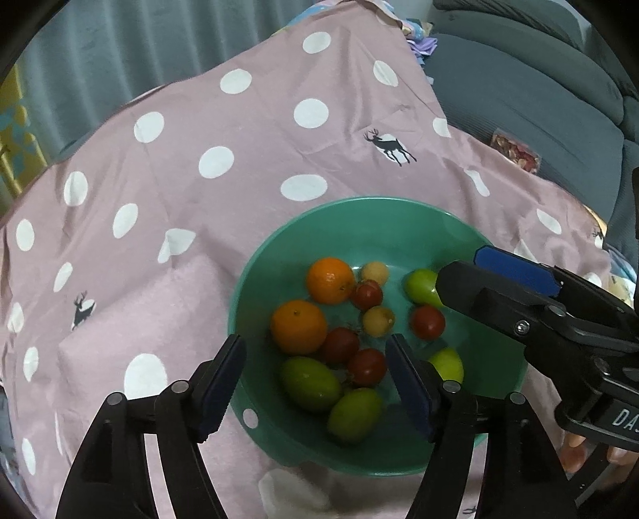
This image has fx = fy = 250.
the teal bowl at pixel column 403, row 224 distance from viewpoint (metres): 0.212
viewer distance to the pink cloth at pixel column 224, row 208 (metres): 0.335
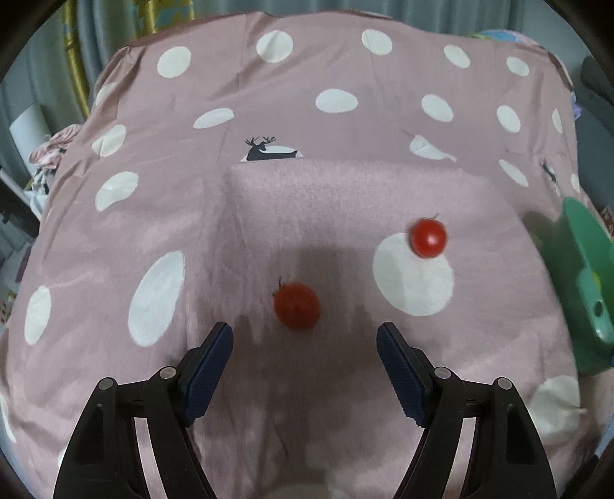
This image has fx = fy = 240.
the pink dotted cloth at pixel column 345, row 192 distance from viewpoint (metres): 0.189
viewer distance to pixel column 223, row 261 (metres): 0.146
